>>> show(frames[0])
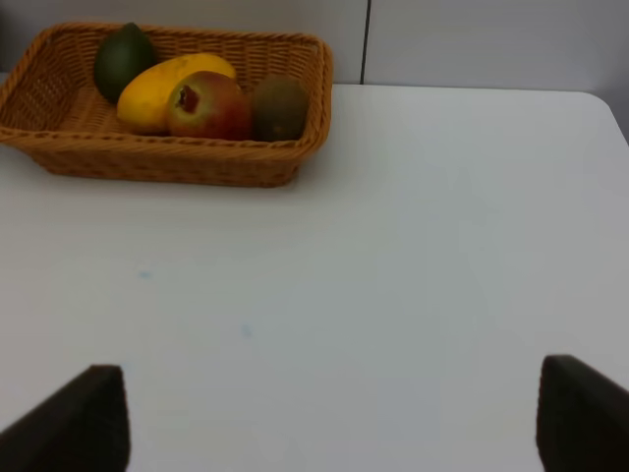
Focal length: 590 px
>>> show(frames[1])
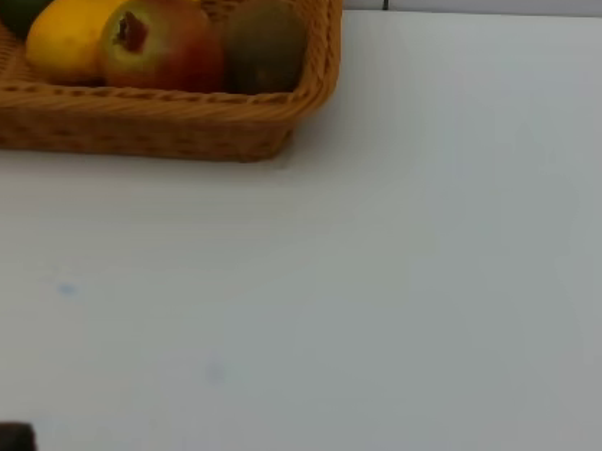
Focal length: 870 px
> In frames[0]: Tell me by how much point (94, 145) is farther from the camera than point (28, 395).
3.3 in.
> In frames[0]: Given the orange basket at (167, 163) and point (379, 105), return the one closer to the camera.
The orange basket at (167, 163).
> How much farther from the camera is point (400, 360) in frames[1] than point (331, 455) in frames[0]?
2.8 in.
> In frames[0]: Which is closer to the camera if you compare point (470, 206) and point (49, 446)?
Point (49, 446).
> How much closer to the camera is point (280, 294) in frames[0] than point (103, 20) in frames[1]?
3.5 in.
